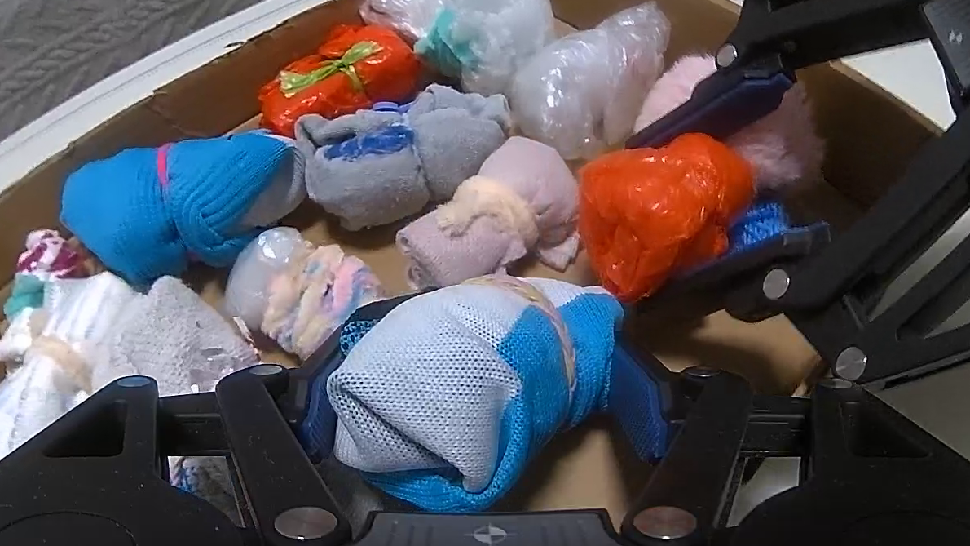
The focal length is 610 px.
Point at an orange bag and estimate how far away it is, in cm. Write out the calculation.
Pixel: (655, 211)
Edges: (637, 148), (695, 264)
Size in the image = √((695 - 637)² + (264 - 148)²) = 130 px
Real size ≈ 3.4 cm
Distance from the camera = focal length × real size / size in the image = 610 × 3.4 / 130 = 16.0 cm
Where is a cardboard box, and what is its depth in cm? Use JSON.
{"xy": [873, 134], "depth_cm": 18.8}
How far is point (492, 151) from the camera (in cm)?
20.2
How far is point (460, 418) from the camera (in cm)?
10.4
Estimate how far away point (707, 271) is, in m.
0.15
